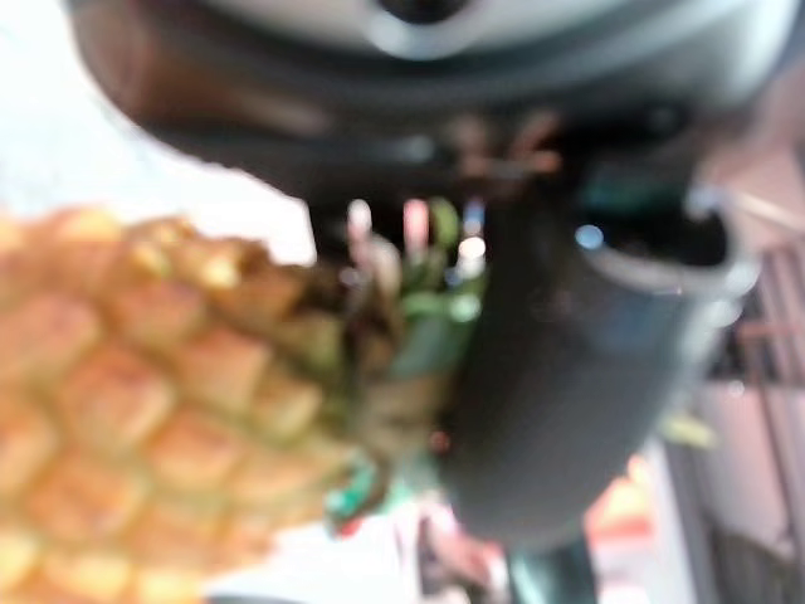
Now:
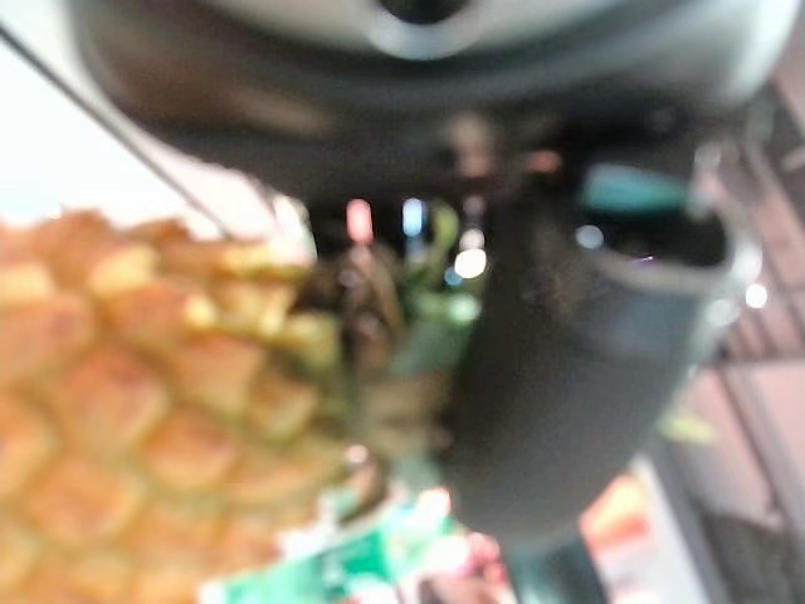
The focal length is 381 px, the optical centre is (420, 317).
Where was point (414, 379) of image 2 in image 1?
moved
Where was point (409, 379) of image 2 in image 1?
moved
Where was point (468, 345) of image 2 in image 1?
on the gripper
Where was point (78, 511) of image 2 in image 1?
moved
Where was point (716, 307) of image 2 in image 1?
on the gripper
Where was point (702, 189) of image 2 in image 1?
on the gripper
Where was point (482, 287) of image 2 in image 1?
on the gripper
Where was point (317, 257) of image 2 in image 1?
on the gripper
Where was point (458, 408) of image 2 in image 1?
on the gripper
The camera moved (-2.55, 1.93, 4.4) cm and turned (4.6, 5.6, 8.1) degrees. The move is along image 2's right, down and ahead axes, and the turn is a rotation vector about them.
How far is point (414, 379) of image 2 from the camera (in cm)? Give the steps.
In image 1: it moved, so can't triangulate
Depth by eye ~ 8.9 cm
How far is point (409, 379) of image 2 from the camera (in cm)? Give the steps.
In image 1: it moved, so can't triangulate
Depth by eye ~ 9.0 cm
